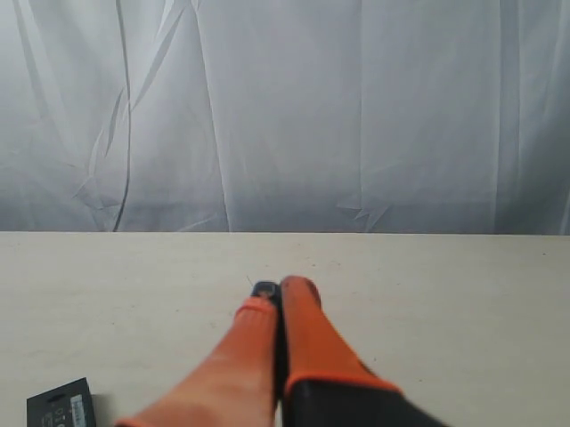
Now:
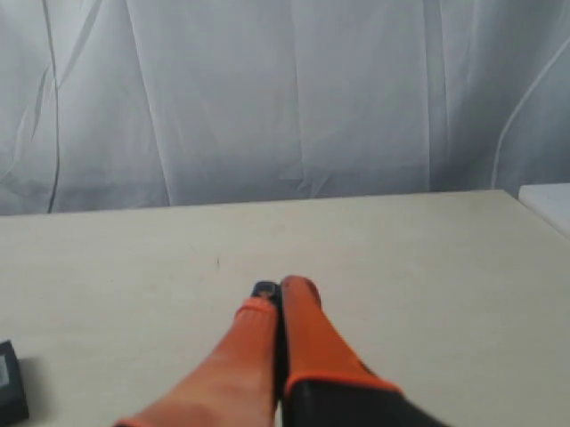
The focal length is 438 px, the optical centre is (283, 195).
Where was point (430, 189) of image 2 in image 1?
[494, 229]
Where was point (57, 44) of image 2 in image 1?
[132, 70]
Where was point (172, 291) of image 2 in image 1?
hidden
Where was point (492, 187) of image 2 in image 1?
[562, 232]
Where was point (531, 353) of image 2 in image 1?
out of view
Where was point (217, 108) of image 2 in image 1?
[280, 135]
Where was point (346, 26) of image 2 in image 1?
[417, 60]
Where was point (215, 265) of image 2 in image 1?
hidden
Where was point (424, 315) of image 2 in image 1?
[486, 383]
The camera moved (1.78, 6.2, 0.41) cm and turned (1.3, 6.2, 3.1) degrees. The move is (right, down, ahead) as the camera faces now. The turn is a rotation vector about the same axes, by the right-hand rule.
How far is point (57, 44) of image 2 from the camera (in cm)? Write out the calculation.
Same point in image 1: (132, 70)
Lens distortion: small
Without the rotation = (132, 70) rotated by (-1.3, -6.2, -3.1) degrees = (71, 85)
Parallax in y = 85 - 44 = 41 px
Pixels from centre = 85 - 195 = -110 px
Depth = (focal length · move down - pixels from centre · move ahead) / parallax = (438 · 6.2 - (-110) · 0.41) / 41 = (2715.6 - (-45.1)) / 41 = 2760.7 / 41 = 67.3 cm
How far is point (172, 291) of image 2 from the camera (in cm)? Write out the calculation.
Same point in image 1: hidden, so can't triangulate
Depth ≈ 48.7 cm
